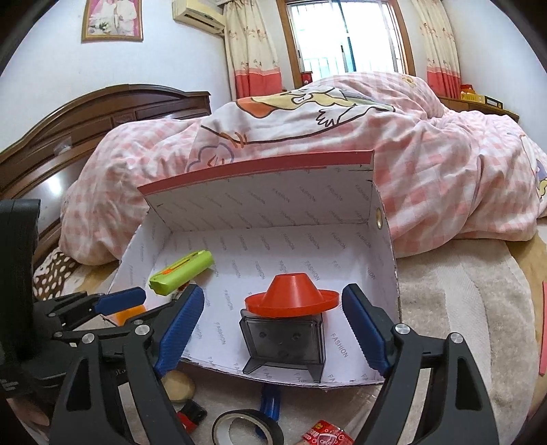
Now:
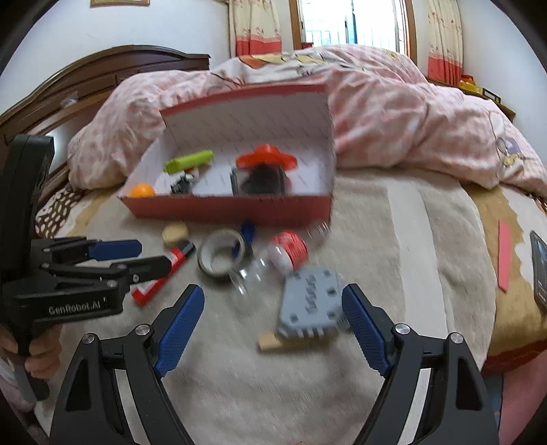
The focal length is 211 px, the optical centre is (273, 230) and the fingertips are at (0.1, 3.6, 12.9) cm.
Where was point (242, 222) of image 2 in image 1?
[262, 387]
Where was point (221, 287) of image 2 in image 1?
out of view
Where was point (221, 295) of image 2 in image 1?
out of view
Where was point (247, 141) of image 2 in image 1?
[257, 228]
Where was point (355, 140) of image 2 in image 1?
[406, 226]
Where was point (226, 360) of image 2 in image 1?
out of view
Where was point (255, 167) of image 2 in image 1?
[277, 319]
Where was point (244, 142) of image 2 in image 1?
[252, 230]
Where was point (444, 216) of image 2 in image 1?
[504, 322]
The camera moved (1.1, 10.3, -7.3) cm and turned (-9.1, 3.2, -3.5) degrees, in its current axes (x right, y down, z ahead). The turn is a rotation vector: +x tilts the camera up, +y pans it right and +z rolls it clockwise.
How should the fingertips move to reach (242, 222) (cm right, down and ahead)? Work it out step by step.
In image 1: (262, 387)
Lens distortion: too large to triangulate
Depth by eye ≈ 22.3 cm
Right of the camera = (x − centre x) × depth / focal length = (242 − 273) × 22.3 / 211 = -3.3 cm
Down from the camera = (y − centre y) × depth / focal length = (222 − 230) × 22.3 / 211 = -0.8 cm
From the fingertips = (right, down, depth) − fingertips = (-3.3, -0.8, 22.3) − (0.1, 3.6, 12.9) = (-3.4, -4.4, 9.4) cm
Between the fingers? no
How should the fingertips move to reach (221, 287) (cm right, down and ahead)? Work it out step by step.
In image 1: out of view, so can't triangulate
Depth by eye ≈ 17.2 cm
Right of the camera ≈ -4.5 cm
Down from the camera ≈ 4.9 cm
From the fingertips = (right, down, depth) − fingertips = (-4.5, 4.9, 17.2) − (0.1, 3.6, 12.9) = (-4.6, 1.3, 4.3) cm
Between the fingers? no
